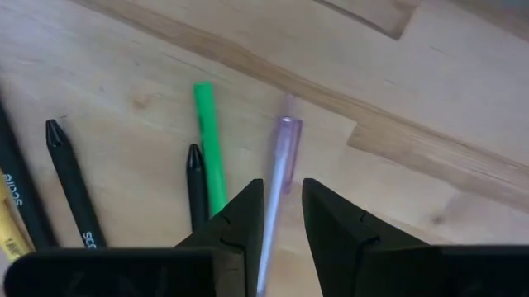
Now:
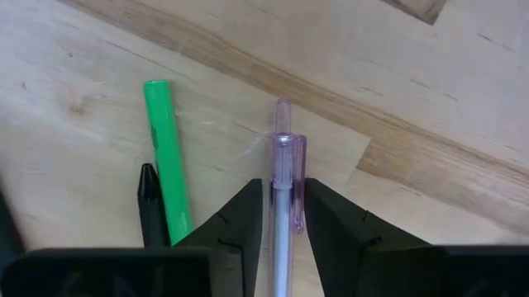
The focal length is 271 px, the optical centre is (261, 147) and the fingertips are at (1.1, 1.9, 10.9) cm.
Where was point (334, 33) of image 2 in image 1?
[327, 46]
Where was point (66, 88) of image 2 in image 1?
[134, 89]
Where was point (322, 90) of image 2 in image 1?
[318, 86]
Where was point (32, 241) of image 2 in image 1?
[101, 208]
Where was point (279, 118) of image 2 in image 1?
[286, 107]
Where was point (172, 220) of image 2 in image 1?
[211, 187]
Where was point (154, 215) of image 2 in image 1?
[199, 183]
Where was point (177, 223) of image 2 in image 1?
[216, 188]
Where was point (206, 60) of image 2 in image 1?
[238, 67]
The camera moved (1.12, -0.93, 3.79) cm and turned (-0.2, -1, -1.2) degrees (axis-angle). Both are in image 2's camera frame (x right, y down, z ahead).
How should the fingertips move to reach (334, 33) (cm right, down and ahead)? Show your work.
In image 1: (327, 46)
Lens distortion: small
Without the rotation = (327, 46) rotated by (0.2, 1, 1.2) degrees = (334, 46)
Disparity in y = 46 - 33 = 13 px
Pixels from centre = 46 - 147 = -101 px
Depth = (focal length * move down - pixels from centre * move ahead) / disparity = (271 * (-0.93) - (-101) * 3.79) / 13 = (-252.03 - (-382.79)) / 13 = 130.76 / 13 = 10.1 cm
Right of the camera = (x - centre x) * depth / focal length = (334 - 261) * 10.1 / 271 = 2.7 cm
Down from the camera = (y - centre y) * depth / focal length = (33 - 147) * 10.1 / 271 = -4.2 cm
From the fingertips = (right, down, depth) - fingertips = (2.7, -4.2, 10.1) - (1.1, 1.9, 10.9) = (1.6, -6.1, -0.8) cm
Between the fingers? no
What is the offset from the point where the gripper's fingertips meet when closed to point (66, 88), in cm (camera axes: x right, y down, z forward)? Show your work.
In image 1: (134, 89)
Lens distortion: small
Without the rotation = (134, 89) rotated by (0.2, 1, 1.2) degrees = (141, 86)
Disparity in x = 141 - 66 = 75 px
Pixels from centre = 141 - 261 = -120 px
Depth = (focal length * move right - pixels from centre * move ahead) / disparity = (271 * 1.12 - (-120) * 3.79) / 75 = (303.52 - (-454.8)) / 75 = 758.32 / 75 = 10.1 cm
Right of the camera = (x - centre x) * depth / focal length = (66 - 261) * 10.1 / 271 = -7.3 cm
Down from the camera = (y - centre y) * depth / focal length = (88 - 147) * 10.1 / 271 = -2.2 cm
From the fingertips = (right, down, depth) - fingertips = (-7.3, -2.2, 10.1) - (1.1, 1.9, 10.9) = (-8.4, -4.1, -0.8) cm
Between the fingers? no
